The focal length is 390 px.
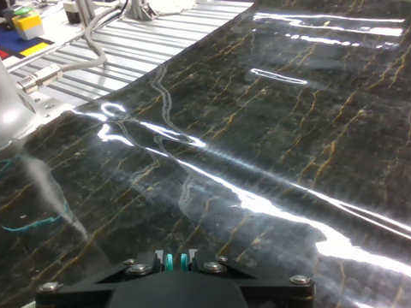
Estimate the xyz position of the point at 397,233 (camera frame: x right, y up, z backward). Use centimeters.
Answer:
(17.4, -7.2, -36.7)

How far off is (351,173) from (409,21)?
0.454m

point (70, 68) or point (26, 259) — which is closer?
point (26, 259)

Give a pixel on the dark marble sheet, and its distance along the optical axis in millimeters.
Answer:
(265, 154), 482 millimeters

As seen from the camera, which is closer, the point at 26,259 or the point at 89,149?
the point at 26,259

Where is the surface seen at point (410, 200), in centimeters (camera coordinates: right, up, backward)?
(20.1, -4.6, -39.6)

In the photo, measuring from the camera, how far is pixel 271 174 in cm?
45.0

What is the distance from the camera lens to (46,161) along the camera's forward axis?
0.531m

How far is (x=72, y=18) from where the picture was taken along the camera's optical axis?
1.317m

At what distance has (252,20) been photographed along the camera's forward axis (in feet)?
2.845

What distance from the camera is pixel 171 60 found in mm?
756

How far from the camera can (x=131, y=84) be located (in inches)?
27.27

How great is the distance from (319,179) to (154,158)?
206 mm

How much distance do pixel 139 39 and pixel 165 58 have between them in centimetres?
15.4

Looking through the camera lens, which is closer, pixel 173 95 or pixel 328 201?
pixel 328 201

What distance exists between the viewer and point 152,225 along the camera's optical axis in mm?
411

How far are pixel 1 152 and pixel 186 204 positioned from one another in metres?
0.313

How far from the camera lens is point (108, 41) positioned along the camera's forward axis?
2.950 feet
